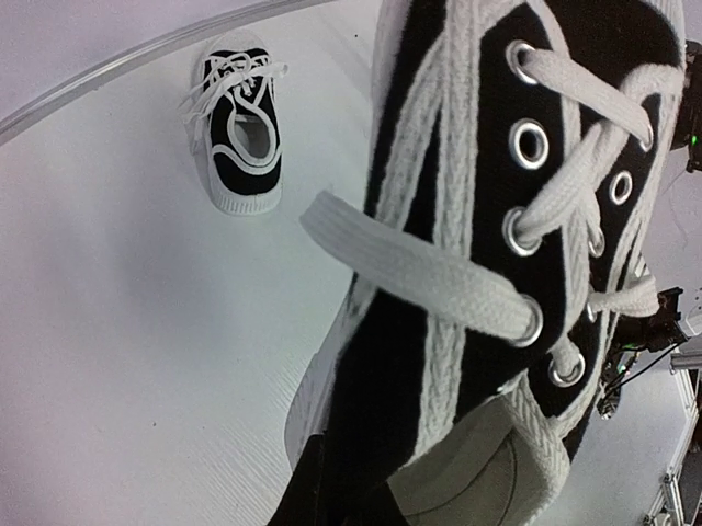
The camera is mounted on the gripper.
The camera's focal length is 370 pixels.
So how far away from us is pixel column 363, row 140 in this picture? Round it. about 0.46 m
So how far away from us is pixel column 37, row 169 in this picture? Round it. about 0.32 m
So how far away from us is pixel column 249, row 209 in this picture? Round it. about 0.37 m
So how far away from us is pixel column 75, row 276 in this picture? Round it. about 0.31 m
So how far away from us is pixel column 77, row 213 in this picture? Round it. about 0.33 m
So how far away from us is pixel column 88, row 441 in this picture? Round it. about 0.28 m
